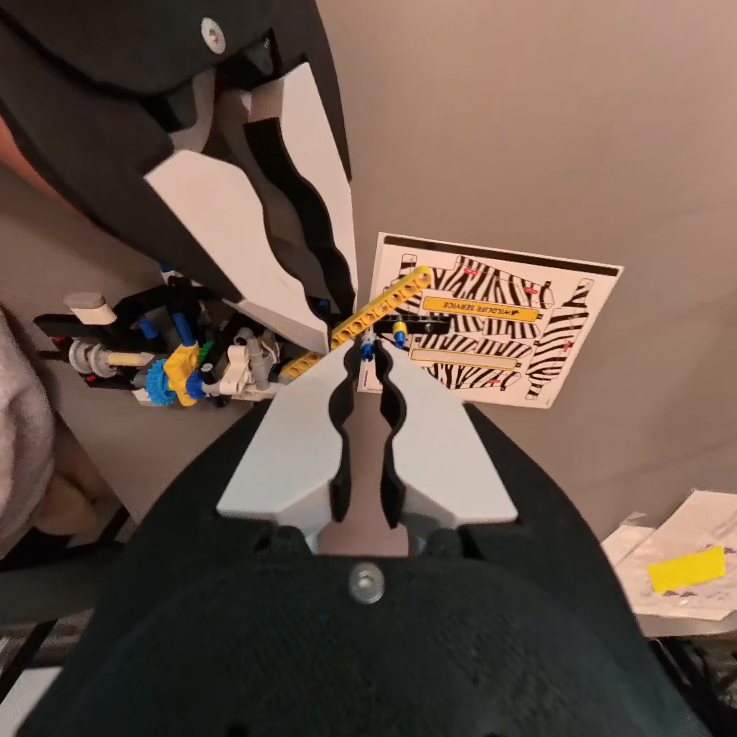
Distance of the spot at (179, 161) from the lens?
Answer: Measured from the camera, the spot at (179, 161) is 79 mm away.
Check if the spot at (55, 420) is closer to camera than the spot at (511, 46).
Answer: No.
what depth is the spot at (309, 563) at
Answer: The distance from the camera to the spot at (309, 563) comes out to 52 mm.
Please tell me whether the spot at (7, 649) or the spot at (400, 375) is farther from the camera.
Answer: Of the spot at (7, 649) and the spot at (400, 375), the one sitting further away is the spot at (7, 649).
